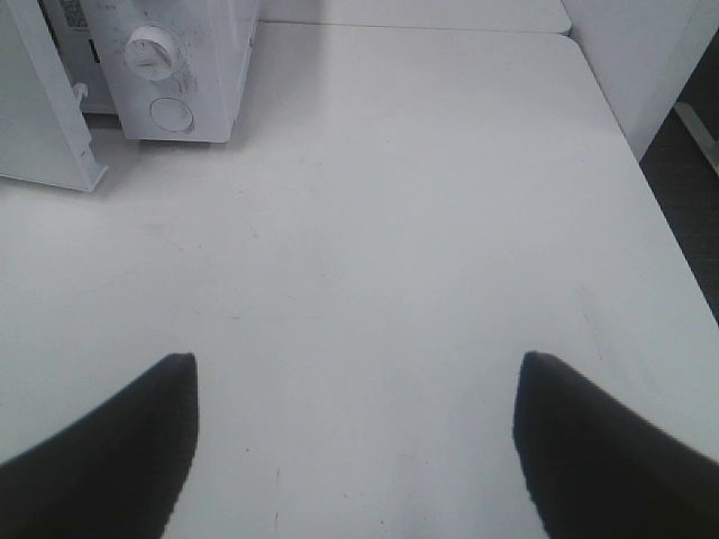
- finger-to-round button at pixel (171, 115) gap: 43 cm
